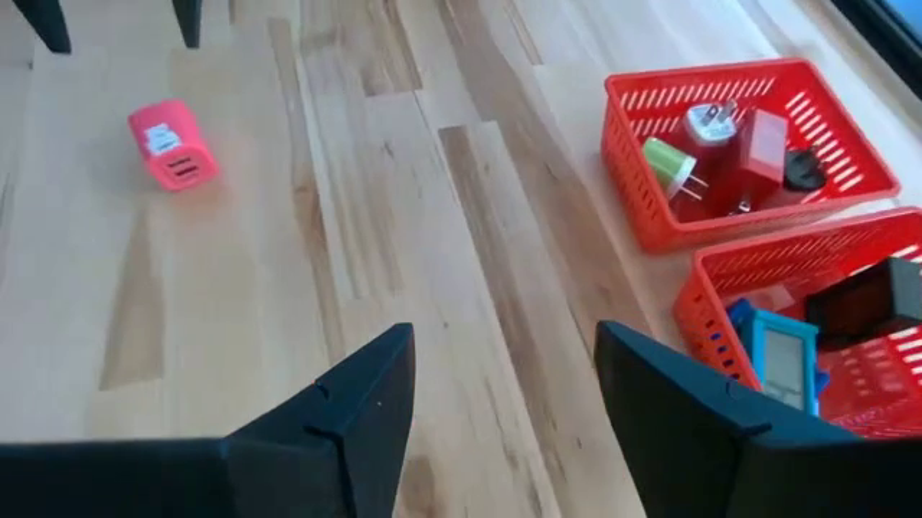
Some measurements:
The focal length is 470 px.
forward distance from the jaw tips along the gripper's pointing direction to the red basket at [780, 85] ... 251 millimeters.
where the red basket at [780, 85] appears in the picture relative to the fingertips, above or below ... Above.
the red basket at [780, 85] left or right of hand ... Right.
